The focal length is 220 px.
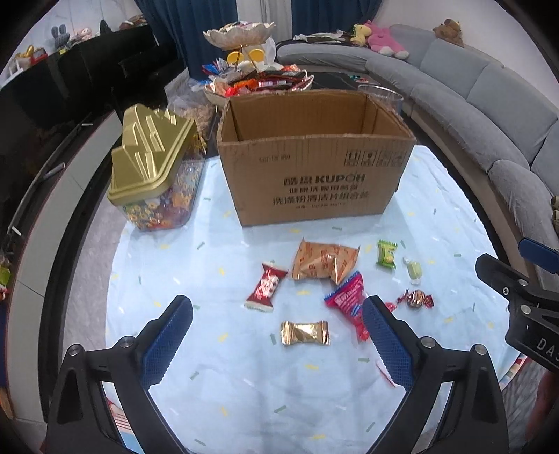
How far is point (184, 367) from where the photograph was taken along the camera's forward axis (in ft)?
0.711

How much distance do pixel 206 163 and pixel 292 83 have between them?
0.278 m

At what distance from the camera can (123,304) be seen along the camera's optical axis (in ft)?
0.859

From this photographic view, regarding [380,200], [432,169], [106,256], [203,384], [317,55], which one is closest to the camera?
[203,384]

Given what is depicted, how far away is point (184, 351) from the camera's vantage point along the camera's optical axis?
8.99 inches

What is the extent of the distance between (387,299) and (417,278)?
0.058 m

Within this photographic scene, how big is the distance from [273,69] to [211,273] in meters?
0.606

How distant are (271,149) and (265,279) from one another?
0.494 ft

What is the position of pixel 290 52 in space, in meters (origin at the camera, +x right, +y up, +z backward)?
(0.115, 1.528, -1.284)

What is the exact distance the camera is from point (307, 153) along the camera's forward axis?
21.3 cm

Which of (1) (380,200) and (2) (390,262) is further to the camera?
(1) (380,200)

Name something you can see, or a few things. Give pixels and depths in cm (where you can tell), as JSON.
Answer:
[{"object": "pale blue confetti-flecked cloth", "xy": [227, 367], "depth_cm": 21.8}, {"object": "gold lid", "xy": [150, 157], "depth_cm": 24.9}, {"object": "brown box", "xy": [314, 168], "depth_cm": 23.1}, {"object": "grey sofa", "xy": [488, 98]}]

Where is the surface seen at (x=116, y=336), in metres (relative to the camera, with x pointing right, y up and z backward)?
(-0.245, -0.152, -0.233)

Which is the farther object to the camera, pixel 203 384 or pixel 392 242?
pixel 392 242

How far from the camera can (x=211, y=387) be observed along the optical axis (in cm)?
20.3

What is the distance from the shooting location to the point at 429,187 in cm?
35.0

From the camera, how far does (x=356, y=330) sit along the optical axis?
0.232m

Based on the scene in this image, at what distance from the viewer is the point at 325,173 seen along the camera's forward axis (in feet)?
0.783
